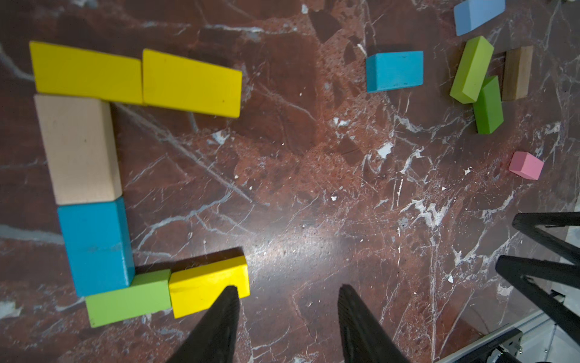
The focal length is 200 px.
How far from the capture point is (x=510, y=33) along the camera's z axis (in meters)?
0.267

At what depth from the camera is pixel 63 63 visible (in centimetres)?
11.4

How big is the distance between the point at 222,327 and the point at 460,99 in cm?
32.5

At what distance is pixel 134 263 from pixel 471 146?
0.402 metres

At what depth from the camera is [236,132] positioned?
0.545ft

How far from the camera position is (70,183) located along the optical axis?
123 millimetres

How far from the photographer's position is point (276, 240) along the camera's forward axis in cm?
19.7

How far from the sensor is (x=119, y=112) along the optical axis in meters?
0.137

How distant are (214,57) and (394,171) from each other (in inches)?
8.34

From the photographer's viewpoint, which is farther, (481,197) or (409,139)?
(481,197)

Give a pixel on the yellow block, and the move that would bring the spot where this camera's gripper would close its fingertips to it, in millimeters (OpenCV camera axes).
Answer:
(204, 283), offset (-68, 27, 69)

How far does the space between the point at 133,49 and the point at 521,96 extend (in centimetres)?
44.2

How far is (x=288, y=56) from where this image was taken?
0.170 metres

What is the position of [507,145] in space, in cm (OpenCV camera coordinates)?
(33.5, -5.1, 31.0)

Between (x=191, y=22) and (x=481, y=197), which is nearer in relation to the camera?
(x=191, y=22)

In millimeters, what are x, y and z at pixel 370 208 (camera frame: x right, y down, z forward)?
(93, 30, 233)

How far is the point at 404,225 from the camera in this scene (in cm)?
25.8

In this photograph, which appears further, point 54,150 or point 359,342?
point 54,150
